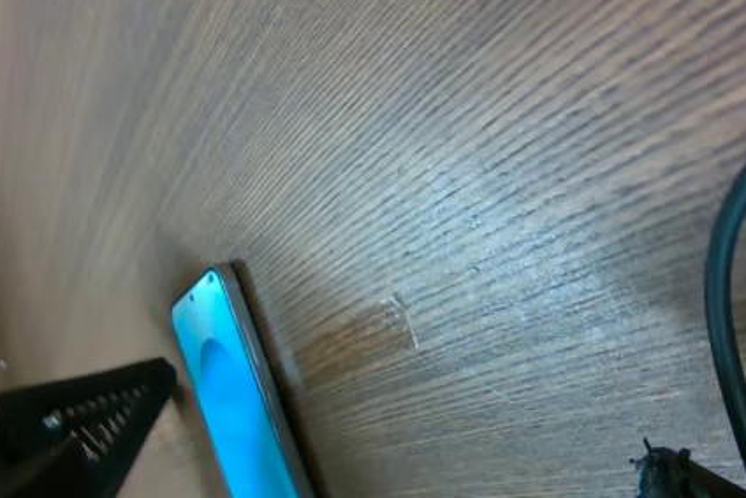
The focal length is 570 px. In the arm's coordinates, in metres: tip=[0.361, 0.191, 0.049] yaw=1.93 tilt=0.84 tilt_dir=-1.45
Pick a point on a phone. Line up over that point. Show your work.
Phone: at (226, 365)
Spot straight below the gripper: (552, 369)
Gap right in the image ~ -0.141 m
Gap up in the image ~ -0.044 m
Image right, in the arm's axes = (cos(yaw), sin(yaw)) = (cos(1.93), sin(1.93)) = (-0.352, 0.936)
Image up, in the arm's axes = (-sin(yaw), cos(yaw)) = (-0.936, -0.352)
Move = gap right * image right + gap up * image up = -0.141 * (-0.352, 0.936) + (-0.044) * (-0.936, -0.352) = (0.091, -0.116) m
Target = tip + move = (0.361, 0.191) + (0.091, -0.116) = (0.452, 0.075) m
Distance to move = sqrt(0.091**2 + (-0.116)**2) = 0.147 m
Already lined up (within 0.02 m)? 0.147 >= 0.02, so no
